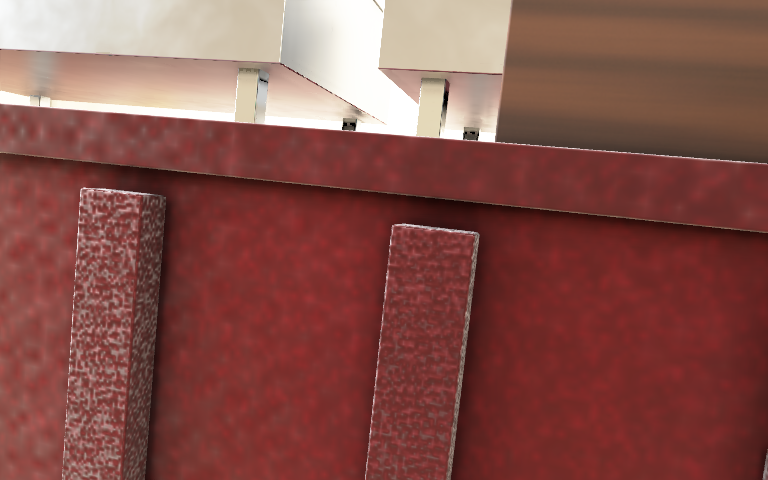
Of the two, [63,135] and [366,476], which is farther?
[63,135]

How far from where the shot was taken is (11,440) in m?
0.513

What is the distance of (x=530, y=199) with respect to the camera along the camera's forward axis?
1.223ft

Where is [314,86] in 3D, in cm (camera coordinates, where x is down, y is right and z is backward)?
(-21.7, -9.8, -82.7)

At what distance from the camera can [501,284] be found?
1.311 ft

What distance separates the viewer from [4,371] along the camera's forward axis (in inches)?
20.13

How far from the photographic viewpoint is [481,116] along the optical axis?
94.3cm

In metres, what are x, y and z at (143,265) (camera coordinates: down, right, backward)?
(0.019, -0.181, -0.438)

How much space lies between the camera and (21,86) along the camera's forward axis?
1194 mm

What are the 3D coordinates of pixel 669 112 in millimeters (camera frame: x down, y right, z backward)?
(-83, 185, -378)

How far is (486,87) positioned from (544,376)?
0.416 m

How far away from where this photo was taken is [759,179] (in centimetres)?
34.0

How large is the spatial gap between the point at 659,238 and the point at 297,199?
9.84 inches

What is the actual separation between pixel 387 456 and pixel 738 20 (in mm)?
359

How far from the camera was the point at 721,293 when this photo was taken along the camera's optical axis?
36.6 centimetres

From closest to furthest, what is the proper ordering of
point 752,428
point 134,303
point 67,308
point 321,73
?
1. point 752,428
2. point 134,303
3. point 67,308
4. point 321,73

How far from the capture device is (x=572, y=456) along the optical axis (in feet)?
1.291

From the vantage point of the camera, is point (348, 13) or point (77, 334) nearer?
point (77, 334)

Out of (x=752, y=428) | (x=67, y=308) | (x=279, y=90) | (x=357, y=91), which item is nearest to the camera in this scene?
(x=752, y=428)

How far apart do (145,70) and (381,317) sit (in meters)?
0.619

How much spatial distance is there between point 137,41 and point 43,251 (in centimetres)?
36.0

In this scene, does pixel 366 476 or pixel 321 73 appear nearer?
pixel 366 476

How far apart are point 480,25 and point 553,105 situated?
0.277 meters
